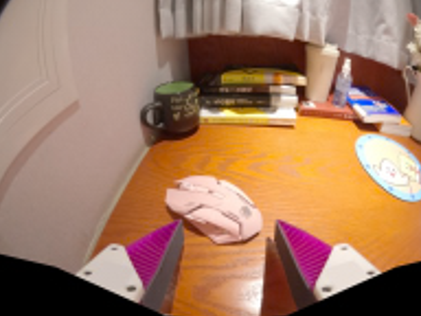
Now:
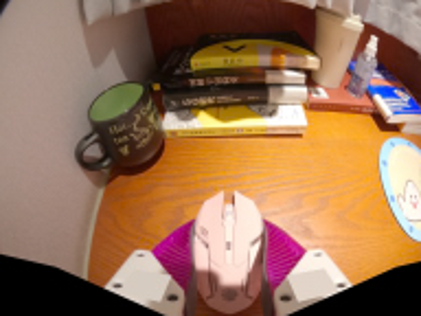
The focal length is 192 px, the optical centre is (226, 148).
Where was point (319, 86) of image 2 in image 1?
[309, 100]
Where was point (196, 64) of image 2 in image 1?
[224, 79]
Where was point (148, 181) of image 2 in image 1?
[185, 144]
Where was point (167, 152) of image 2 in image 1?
[200, 131]
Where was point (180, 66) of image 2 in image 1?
[213, 81]
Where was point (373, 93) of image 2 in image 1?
[353, 103]
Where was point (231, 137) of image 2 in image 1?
[245, 126]
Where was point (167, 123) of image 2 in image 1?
[202, 114]
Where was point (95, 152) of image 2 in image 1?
[150, 120]
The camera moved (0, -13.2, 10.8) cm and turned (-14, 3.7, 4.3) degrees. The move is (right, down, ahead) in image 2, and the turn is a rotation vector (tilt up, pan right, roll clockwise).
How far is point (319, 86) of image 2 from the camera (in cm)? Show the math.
Match in image 1: (309, 100)
Lens distortion: too large to triangulate
Estimated depth ≈ 32.2 cm
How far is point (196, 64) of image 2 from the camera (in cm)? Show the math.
Match in image 1: (224, 79)
Lens distortion: too large to triangulate
Estimated depth ≈ 27.2 cm
